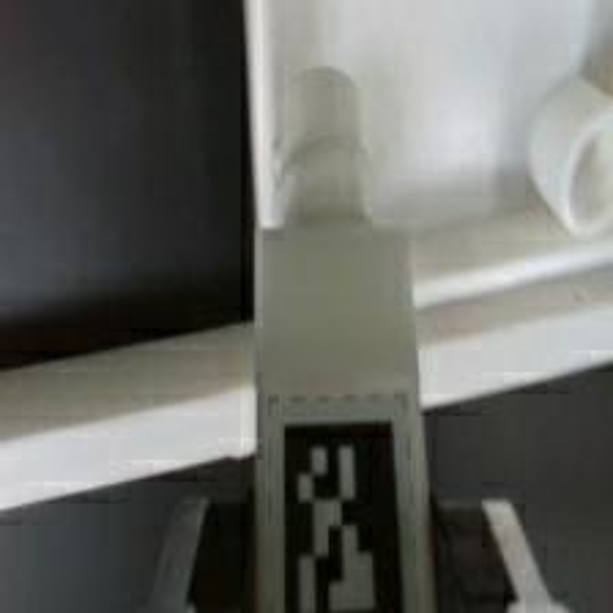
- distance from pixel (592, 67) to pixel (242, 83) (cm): 16
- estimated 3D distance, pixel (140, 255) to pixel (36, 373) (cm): 6
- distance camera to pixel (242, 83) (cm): 18
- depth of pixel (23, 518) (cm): 22
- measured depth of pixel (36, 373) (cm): 20
